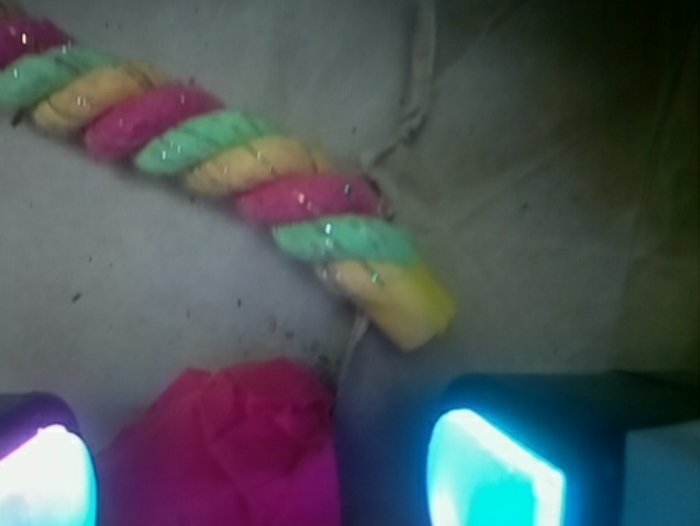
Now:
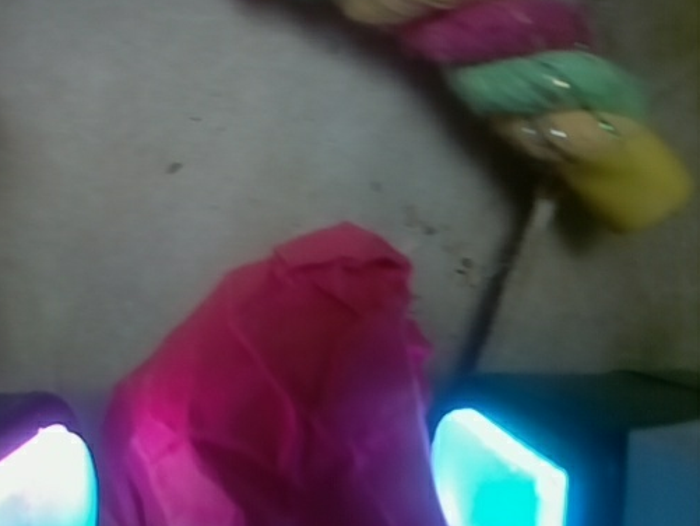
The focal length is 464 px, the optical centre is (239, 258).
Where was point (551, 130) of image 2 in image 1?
[336, 275]
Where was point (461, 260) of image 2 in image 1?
[319, 357]
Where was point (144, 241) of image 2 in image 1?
[55, 357]
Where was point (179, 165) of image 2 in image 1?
[79, 296]
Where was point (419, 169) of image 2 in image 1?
[271, 288]
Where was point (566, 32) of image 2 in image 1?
[338, 202]
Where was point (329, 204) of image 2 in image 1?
[199, 320]
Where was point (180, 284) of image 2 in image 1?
[86, 390]
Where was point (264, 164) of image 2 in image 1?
[145, 292]
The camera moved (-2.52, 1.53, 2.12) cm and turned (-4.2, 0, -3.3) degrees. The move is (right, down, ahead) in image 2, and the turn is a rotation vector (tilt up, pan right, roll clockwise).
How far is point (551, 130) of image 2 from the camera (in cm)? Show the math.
Same point in image 1: (336, 275)
Lens distortion: too large to triangulate
Depth ≈ 6.0 cm
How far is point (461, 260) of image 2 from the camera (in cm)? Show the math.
Same point in image 1: (319, 357)
Lens distortion: small
Without the rotation = (319, 357) rotated by (4.2, 0, 3.3) degrees = (313, 326)
Parallax in x = 313 − 461 = -148 px
Pixels from centre = 313 − 239 = 74 px
Depth = (focal length × move right − pixels from centre × move ahead) ÷ parallax = (464 × (-2.52) − 74 × 2.12) ÷ (-148) = (-1169.28 − 156.88) ÷ (-148) = -1326.16 ÷ (-148) = 9.0 cm
